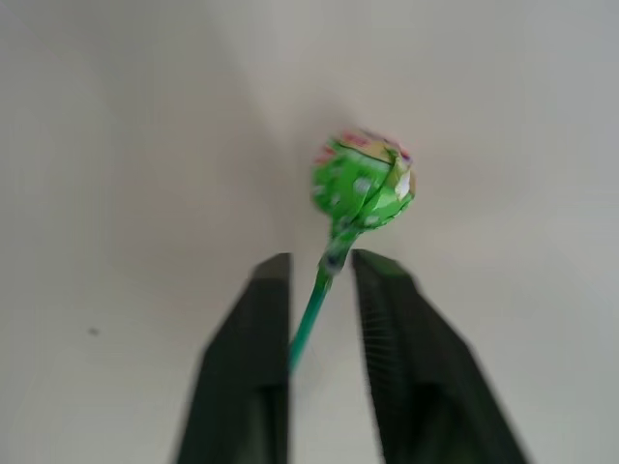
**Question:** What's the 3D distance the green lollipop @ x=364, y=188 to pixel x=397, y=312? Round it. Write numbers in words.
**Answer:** Three centimetres

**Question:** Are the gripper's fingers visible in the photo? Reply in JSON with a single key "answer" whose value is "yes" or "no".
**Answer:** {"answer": "yes"}

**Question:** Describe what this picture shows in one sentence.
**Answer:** A lollipop in a shiny, mostly green wrapper lies on a plain pale surface, with its teal stick running between two dark gripper fingers.

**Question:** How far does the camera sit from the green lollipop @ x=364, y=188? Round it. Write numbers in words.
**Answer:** Nine centimetres

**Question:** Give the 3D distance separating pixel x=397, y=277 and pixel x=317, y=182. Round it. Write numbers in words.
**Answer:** Three centimetres

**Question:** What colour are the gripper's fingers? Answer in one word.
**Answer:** Black

